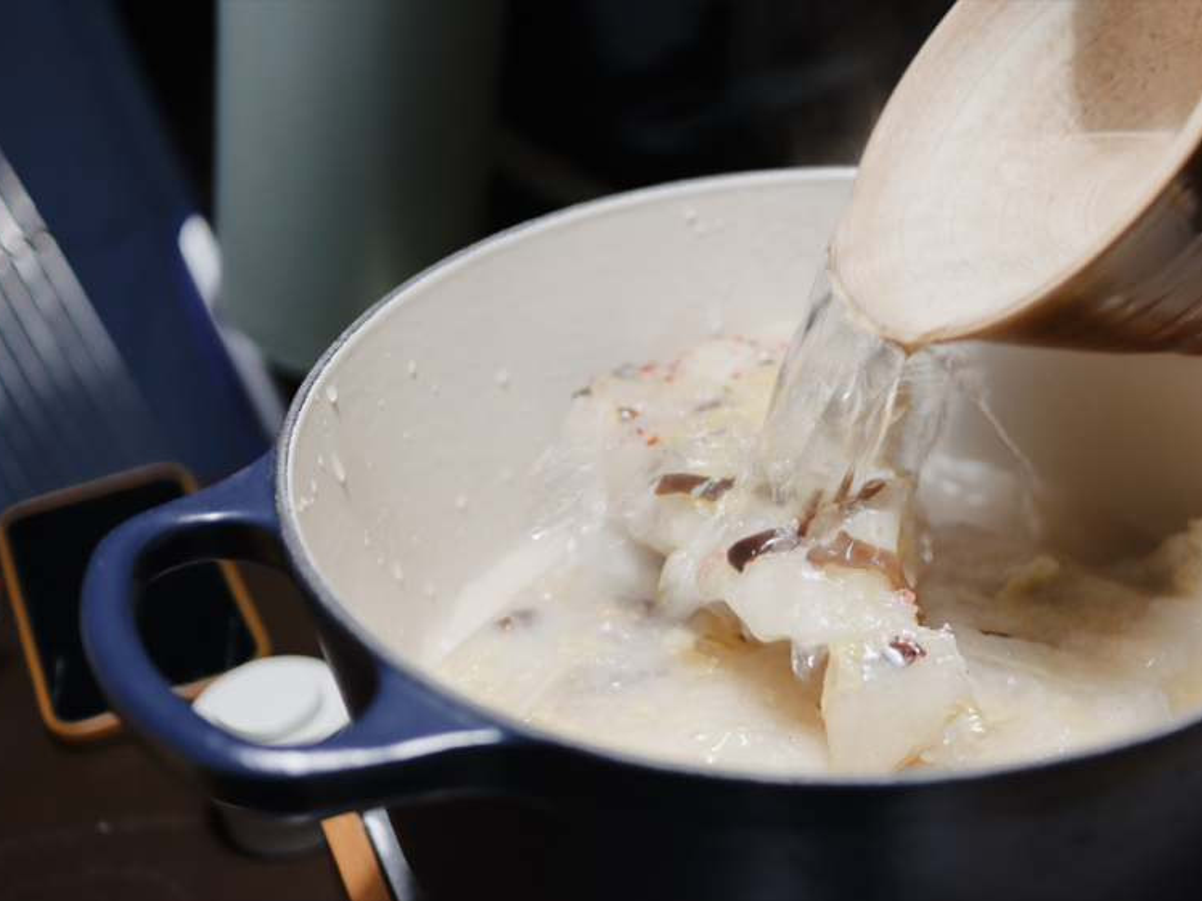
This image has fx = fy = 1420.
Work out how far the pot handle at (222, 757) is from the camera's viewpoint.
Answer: Depth: 27 centimeters.
